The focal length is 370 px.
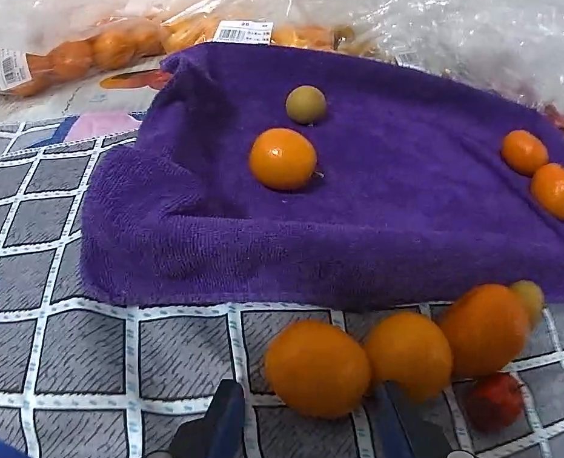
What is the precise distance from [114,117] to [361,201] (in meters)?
0.179

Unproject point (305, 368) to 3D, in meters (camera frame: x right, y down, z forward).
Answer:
(0.007, 0.043, 0.110)

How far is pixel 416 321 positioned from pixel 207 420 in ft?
0.261

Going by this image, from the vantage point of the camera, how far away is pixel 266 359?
0.118 m

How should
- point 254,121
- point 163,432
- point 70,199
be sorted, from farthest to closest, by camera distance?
1. point 254,121
2. point 70,199
3. point 163,432

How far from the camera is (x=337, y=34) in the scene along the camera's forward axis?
1.121 ft

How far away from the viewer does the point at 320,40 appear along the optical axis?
0.322 m

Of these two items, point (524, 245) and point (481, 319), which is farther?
point (524, 245)

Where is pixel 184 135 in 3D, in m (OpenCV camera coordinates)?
(-0.047, -0.047, 0.175)

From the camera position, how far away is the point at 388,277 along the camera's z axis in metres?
0.144

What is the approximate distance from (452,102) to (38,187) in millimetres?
324

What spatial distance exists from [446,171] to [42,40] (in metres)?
0.298

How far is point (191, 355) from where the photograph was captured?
12.9 centimetres

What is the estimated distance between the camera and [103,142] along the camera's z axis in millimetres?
216

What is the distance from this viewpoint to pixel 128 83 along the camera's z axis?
0.920 feet

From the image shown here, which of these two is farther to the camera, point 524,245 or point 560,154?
point 560,154

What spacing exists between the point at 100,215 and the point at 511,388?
0.170 metres

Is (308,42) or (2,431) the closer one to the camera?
(2,431)

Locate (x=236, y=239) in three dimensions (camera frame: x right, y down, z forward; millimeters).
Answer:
(-16, 3, 128)

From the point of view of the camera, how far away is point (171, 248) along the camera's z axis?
126mm

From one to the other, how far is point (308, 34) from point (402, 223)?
0.222 m

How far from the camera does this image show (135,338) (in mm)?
131

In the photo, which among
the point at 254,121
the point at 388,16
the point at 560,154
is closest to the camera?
the point at 254,121
